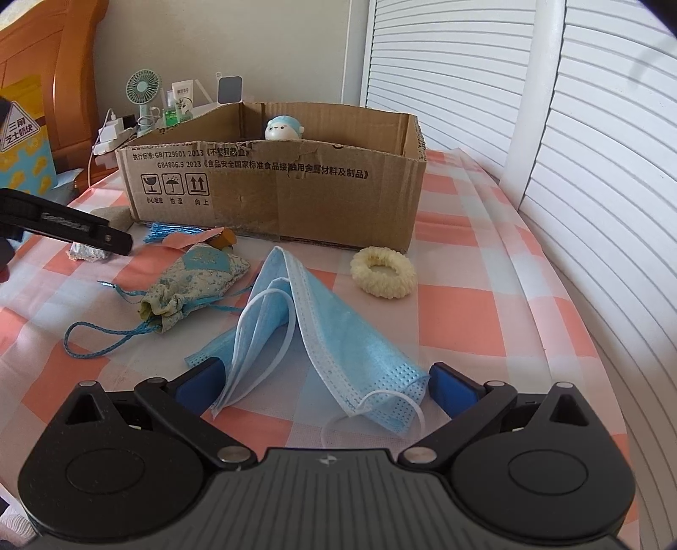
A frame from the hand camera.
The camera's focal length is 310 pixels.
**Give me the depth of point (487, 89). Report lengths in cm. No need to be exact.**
Maybe 40 centimetres.

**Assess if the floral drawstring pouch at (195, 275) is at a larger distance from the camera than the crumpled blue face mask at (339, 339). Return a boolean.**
true

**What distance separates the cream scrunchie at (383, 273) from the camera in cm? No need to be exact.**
20 centimetres or so.

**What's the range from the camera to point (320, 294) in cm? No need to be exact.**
The camera is 13 centimetres from point (320, 294).

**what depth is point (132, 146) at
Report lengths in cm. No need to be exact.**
22 centimetres, roughly.

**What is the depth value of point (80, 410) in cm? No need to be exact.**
About 6 centimetres from the camera.

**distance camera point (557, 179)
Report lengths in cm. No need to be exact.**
Estimated at 29 centimetres.

